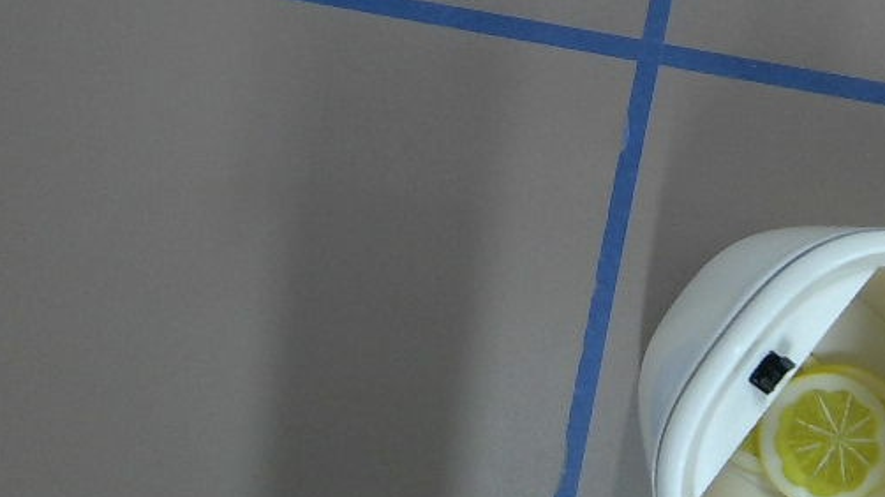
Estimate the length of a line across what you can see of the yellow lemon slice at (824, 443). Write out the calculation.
True size ≈ 5.9 cm
Opposite edges: (779, 489), (875, 393)
Size in pixels = √((875 - 779)² + (489 - 393)²) = 136 px
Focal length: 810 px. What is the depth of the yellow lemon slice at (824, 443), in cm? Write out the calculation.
Depth = focal length × true size / size in pixels = 810 × 5.9 / 136 = 35.1 cm
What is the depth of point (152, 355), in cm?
38.2
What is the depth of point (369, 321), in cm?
37.7
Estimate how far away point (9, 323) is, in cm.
38.5
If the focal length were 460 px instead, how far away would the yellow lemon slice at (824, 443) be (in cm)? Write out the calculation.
Depth = focal length × true size / size in pixels = 460 × 5.9 / 136 = 20.0 cm
